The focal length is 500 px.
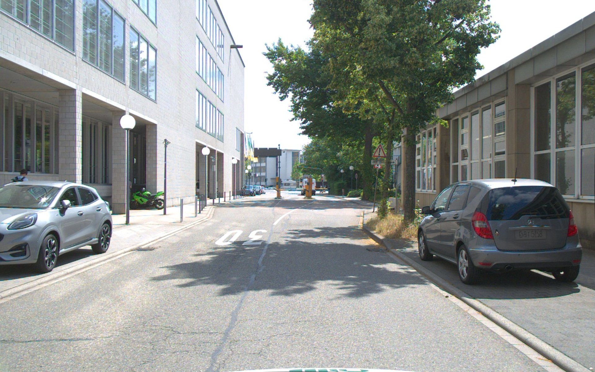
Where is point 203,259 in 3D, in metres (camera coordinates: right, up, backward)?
(-2.08, -1.53, -10.52)

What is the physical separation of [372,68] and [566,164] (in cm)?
570

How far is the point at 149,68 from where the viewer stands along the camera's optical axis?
1091 inches

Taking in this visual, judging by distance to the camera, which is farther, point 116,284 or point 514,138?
point 514,138

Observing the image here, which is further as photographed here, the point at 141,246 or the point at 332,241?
the point at 332,241

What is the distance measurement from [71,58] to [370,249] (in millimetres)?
12896

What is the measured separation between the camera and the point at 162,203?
28856 mm

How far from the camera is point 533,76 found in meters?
13.5

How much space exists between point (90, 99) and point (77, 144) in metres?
2.67

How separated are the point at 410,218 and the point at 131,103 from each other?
1614 cm

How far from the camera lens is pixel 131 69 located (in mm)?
26075

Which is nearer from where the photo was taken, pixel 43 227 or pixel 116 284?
pixel 116 284

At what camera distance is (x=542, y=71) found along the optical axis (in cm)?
1297

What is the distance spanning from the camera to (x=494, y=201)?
7.54m

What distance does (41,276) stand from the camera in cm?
837

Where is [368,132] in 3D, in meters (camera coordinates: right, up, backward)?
(6.26, 4.60, -47.68)

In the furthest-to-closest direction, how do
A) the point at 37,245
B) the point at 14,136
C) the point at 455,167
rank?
the point at 455,167 > the point at 14,136 > the point at 37,245

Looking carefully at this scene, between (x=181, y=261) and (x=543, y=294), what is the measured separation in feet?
21.6

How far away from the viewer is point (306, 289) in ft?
24.4

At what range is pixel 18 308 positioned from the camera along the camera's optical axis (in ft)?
21.0

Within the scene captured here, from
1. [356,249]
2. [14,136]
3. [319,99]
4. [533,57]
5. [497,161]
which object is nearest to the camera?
[356,249]

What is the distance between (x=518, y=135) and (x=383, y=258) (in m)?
6.54

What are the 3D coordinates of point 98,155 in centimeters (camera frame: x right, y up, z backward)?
(-1129, 147, -2763)
